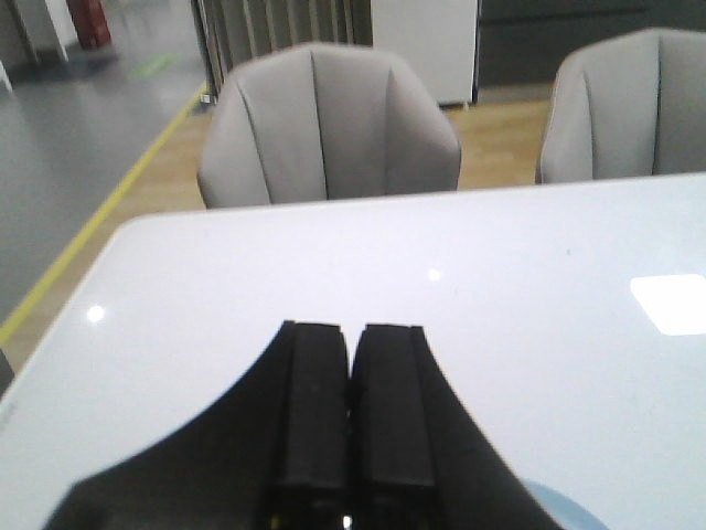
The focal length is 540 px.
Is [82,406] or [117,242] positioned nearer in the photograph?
[82,406]

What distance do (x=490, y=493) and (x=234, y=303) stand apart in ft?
1.96

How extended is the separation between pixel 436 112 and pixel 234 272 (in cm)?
51.7

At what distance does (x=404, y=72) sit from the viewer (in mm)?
1033

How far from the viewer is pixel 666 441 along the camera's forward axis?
1.484 ft

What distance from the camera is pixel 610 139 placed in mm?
966

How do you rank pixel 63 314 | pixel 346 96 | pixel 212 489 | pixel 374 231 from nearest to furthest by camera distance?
pixel 212 489, pixel 63 314, pixel 374 231, pixel 346 96

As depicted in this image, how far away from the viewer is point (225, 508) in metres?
0.06

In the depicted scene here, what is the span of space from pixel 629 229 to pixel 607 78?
0.36m

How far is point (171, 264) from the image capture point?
2.362 ft

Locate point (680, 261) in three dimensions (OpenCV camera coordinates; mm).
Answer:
(390, 25, 652)

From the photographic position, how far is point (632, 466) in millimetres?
435

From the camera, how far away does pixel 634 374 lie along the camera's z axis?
1.681 feet

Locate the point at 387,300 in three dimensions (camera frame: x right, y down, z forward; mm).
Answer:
(39, 70, 626)

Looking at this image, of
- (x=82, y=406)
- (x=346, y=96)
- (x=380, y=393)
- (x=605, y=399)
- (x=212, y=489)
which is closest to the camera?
(x=212, y=489)

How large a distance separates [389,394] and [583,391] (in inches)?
18.57

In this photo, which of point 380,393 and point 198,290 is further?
point 198,290

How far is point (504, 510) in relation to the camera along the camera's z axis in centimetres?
6.8

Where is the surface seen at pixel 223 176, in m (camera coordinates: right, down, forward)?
(-0.231, -0.114, 0.958)

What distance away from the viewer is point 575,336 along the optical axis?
0.56 meters

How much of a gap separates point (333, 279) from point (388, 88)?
1.631ft

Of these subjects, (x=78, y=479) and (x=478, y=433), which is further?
(x=78, y=479)
